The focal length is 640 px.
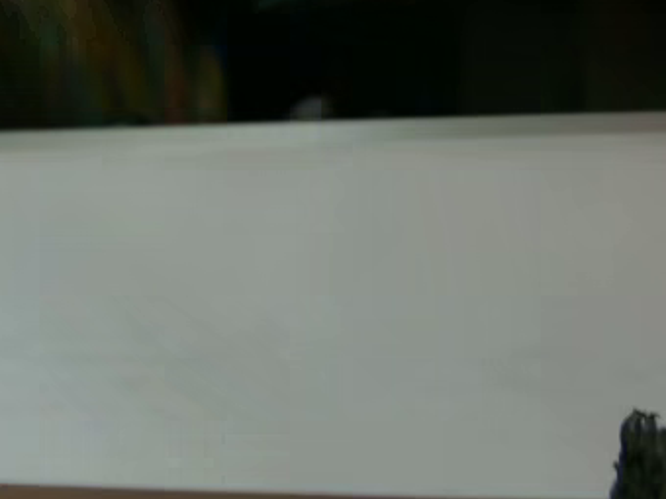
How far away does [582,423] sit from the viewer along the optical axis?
64.0cm

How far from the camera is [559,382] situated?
636 millimetres

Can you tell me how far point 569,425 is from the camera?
64.0cm

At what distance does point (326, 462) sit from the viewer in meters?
0.648

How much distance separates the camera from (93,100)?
26.10 inches

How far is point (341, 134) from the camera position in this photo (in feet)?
2.046

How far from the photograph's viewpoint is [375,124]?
629mm

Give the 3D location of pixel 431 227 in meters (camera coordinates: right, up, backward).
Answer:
(0.094, 0.020, -0.624)

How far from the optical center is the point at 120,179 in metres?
0.622

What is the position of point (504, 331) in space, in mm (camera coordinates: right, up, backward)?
(166, -81, -632)

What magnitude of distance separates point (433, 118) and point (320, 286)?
0.687 feet

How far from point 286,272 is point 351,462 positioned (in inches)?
8.12

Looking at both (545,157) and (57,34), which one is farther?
(57,34)

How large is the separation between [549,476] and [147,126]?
1.794ft

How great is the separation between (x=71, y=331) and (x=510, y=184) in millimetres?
462

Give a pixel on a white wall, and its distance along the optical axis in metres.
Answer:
(290, 292), 0.631 metres
